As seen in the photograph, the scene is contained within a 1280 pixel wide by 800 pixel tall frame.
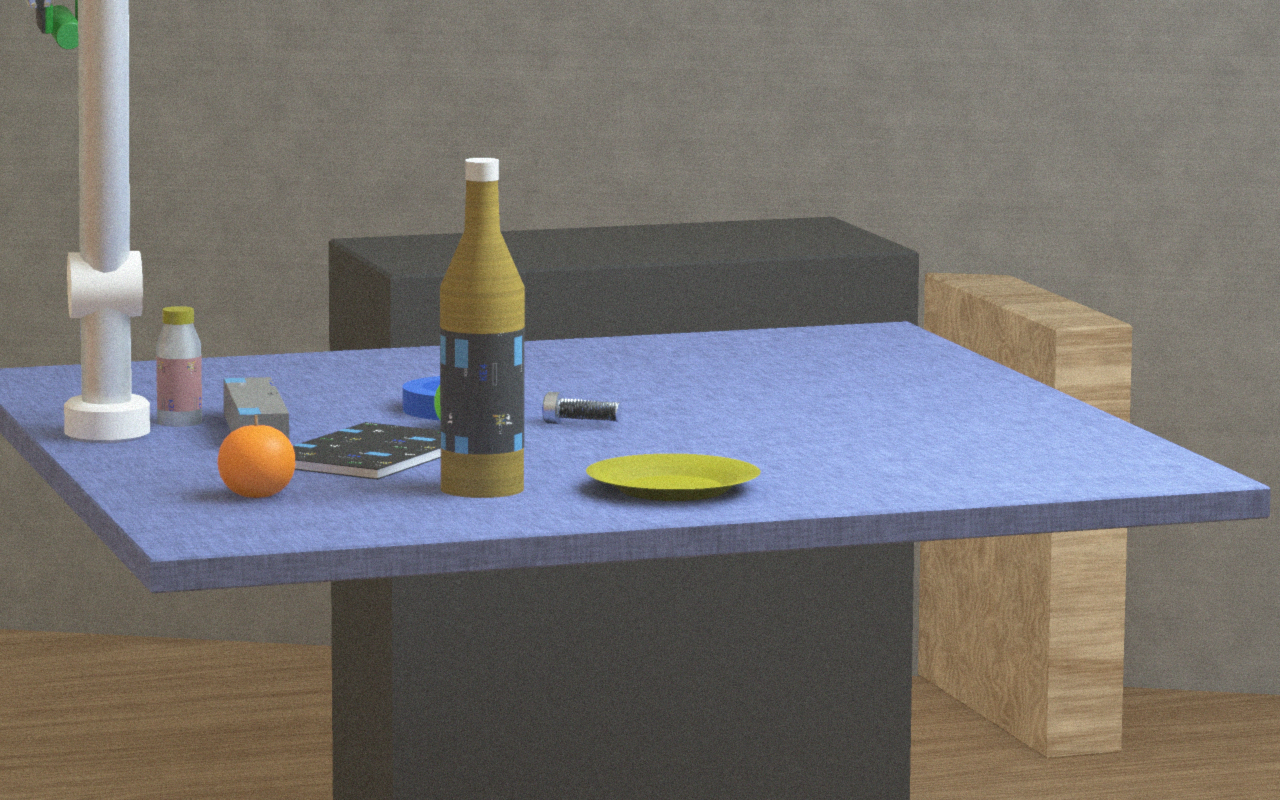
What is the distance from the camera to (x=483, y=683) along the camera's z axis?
568.7cm

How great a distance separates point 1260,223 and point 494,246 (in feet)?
10.317

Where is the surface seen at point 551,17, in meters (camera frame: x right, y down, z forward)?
(-0.139, -0.600, 7.193)

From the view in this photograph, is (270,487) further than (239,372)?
No

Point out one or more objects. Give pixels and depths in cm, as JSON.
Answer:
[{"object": "bottle", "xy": [482, 352], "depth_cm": 409.5}, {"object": "box", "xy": [253, 403], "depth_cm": 436.0}]

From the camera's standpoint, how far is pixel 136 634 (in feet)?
24.652

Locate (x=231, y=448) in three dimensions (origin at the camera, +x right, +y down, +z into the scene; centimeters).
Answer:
(-36.5, 4.3, 409.0)

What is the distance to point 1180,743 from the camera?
6889mm

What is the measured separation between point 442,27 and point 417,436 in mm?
2954

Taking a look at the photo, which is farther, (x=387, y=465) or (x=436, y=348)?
(x=436, y=348)

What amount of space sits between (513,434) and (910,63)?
3.076 metres

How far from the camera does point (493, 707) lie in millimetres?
5697

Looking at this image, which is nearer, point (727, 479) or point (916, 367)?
point (727, 479)

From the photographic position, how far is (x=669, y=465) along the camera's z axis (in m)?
4.213

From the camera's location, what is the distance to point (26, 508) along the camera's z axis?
24.636ft

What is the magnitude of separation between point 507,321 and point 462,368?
58 mm

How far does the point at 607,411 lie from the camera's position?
4432 millimetres

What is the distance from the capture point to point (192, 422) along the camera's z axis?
4.438 metres
